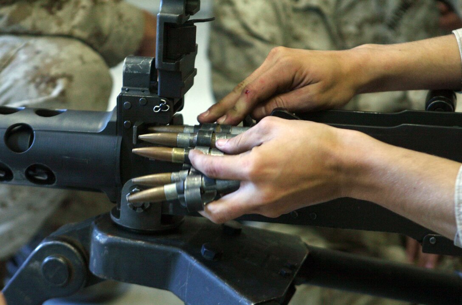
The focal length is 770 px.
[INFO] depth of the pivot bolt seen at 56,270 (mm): 887
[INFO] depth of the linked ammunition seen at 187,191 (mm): 768
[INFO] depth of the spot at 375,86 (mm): 1020
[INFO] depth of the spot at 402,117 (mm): 879
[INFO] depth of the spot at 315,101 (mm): 954
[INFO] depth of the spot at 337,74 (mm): 973
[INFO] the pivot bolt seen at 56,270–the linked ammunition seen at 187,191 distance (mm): 222
